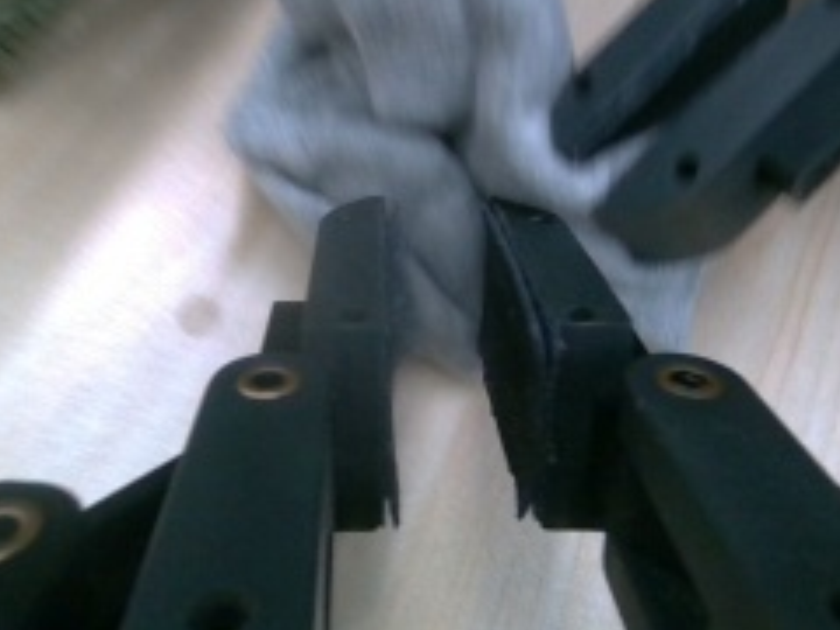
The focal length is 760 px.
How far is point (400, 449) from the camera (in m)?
0.11
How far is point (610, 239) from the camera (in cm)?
9.0
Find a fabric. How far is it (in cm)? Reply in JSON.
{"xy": [418, 64], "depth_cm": 8.7}
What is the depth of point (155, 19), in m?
0.14
